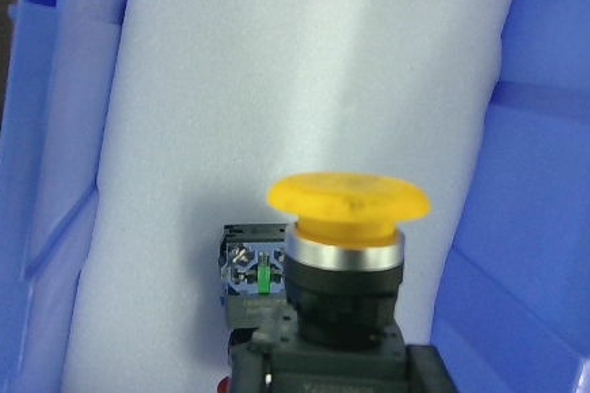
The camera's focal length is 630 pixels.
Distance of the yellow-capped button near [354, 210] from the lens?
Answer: 15.2 cm
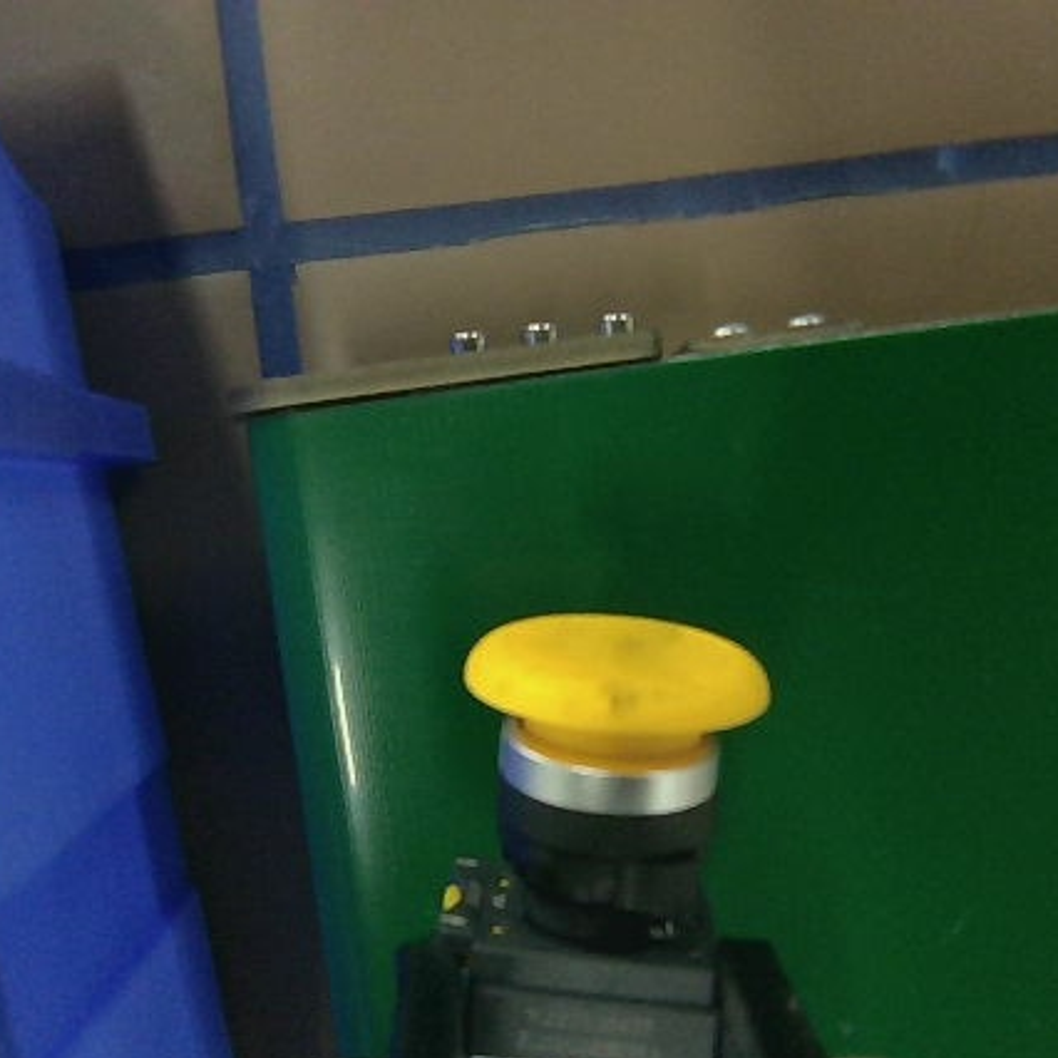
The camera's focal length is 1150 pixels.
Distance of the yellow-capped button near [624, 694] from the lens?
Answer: 15.2 cm
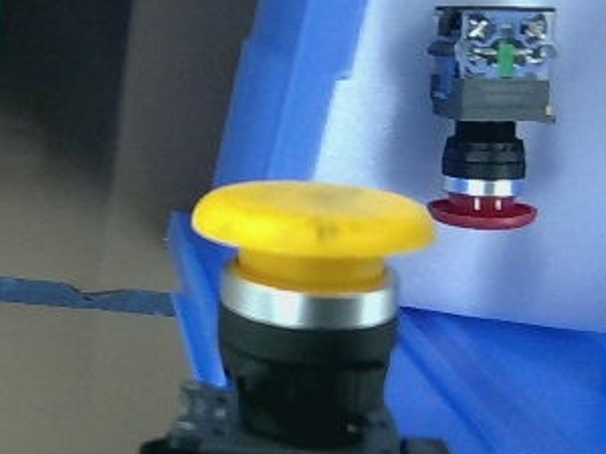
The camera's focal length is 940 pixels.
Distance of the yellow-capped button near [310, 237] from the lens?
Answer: 15.2 cm
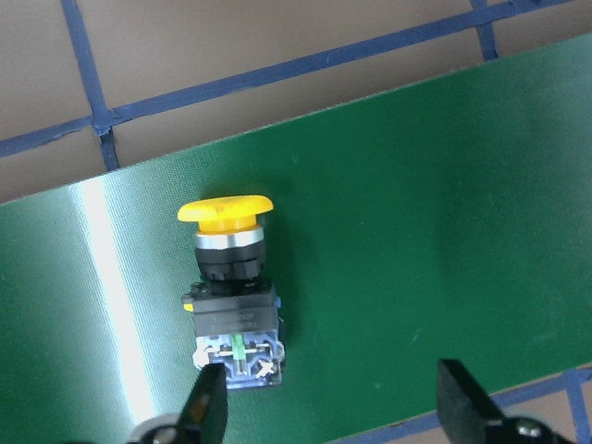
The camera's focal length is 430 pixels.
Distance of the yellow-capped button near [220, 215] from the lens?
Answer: 17.8 cm
